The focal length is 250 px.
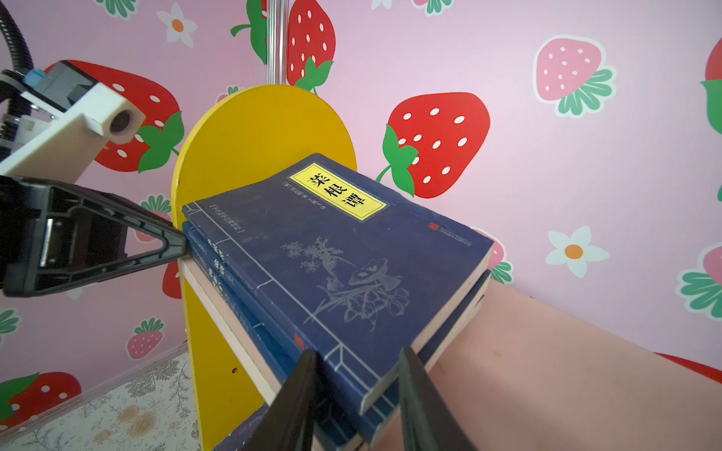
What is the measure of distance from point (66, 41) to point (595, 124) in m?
0.742

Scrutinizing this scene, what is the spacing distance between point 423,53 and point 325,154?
0.280 metres

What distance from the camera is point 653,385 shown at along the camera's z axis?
14.6cm

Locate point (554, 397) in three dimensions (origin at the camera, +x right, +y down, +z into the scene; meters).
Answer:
(0.103, 0.087, 0.132)

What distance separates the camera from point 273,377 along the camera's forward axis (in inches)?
4.59

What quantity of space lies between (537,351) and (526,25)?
0.372 metres

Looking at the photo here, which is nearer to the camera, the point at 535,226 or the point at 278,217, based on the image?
the point at 278,217

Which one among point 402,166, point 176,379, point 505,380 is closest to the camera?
point 505,380

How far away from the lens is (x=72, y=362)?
1.619 ft

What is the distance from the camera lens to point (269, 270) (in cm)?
13.0

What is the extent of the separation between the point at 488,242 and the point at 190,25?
63.3 centimetres

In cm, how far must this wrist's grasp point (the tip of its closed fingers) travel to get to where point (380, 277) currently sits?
4.6

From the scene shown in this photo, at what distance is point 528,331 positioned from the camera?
175mm

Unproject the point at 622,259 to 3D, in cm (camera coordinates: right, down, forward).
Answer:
(32.1, 4.5, 30.6)

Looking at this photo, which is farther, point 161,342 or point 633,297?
point 161,342

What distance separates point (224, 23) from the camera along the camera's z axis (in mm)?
527

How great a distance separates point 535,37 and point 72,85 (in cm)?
47.1

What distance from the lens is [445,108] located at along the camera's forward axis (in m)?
0.409

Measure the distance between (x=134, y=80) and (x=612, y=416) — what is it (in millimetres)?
696

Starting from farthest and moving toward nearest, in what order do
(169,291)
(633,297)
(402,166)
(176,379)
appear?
(169,291) → (176,379) → (402,166) → (633,297)

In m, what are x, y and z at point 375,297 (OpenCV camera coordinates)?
(0.009, 0.034, 0.120)

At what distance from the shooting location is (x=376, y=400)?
8.9cm

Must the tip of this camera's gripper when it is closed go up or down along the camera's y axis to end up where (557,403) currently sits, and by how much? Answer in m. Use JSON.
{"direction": "down", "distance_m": 0.037}

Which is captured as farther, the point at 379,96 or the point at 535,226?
the point at 379,96

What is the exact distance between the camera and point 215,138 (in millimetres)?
192

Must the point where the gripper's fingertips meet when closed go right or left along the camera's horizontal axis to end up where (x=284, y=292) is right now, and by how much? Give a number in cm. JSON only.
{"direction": "left", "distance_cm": 3.3}

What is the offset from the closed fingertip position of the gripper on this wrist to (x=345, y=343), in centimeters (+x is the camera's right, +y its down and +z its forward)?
(-0.4, -0.6, 0.4)
